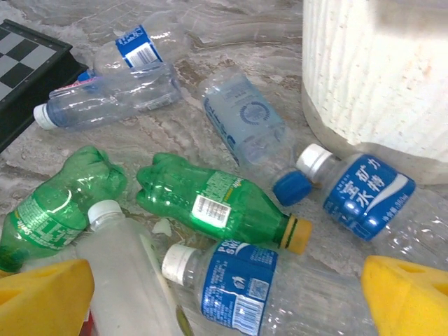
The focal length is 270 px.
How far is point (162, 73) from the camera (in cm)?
32.4
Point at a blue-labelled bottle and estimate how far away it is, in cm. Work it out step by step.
Position in the image: (259, 139)
Endpoints: (231, 153), (284, 121)
Span in the image = √((284 - 231)² + (153 - 121)²) = 62 px
Physical span ≈ 5.9 cm
Depth = focal length × physical span / span in the image = 270 × 5.9 / 62 = 25.7 cm
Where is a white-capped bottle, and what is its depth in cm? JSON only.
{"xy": [255, 290], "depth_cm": 18.5}
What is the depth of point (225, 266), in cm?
19.7
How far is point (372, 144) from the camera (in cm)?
23.2
